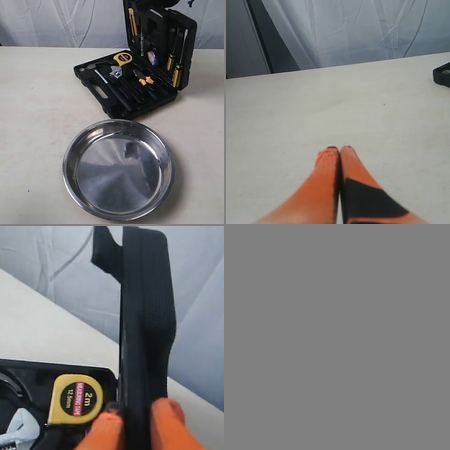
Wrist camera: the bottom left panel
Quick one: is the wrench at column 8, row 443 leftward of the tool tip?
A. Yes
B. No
A.
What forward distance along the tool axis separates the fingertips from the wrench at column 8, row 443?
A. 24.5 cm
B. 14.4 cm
B.
